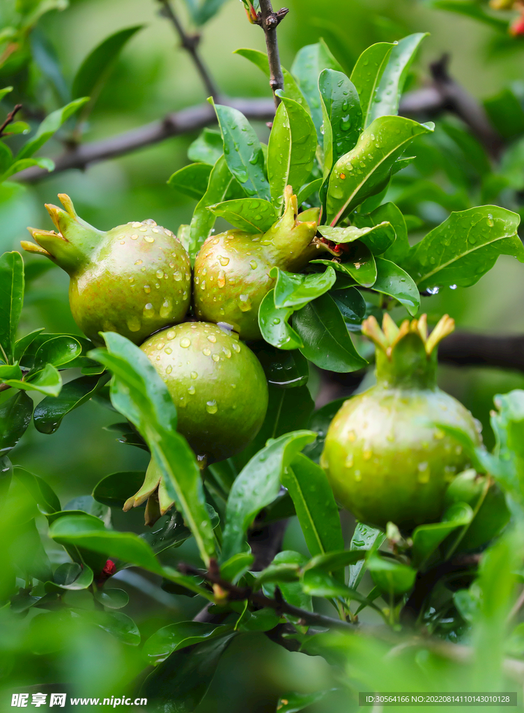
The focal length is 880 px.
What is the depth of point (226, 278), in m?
0.305
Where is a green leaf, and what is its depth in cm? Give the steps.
Position in the image: (158, 431)
Endpoints: (111, 332), (214, 551)
Size in the image = sqrt((214 - 111)^2 + (551 - 332)^2) = 242 px
Physical size: about 7.0 cm
Distance from the camera = focal length * physical size / size in the image = 880 * 7.0 / 242 = 25.5 cm
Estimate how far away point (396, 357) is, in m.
0.268
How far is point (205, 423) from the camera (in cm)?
28.9
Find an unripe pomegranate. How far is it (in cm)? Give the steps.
Position in the image: (398, 432)
Endpoints: (382, 528), (414, 320)
Size in the image = sqrt((414 - 382)^2 + (528 - 320)^2) = 210 px
Physical size: about 6.3 cm
Distance from the camera = focal length * physical size / size in the image = 880 * 6.3 / 210 = 26.4 cm
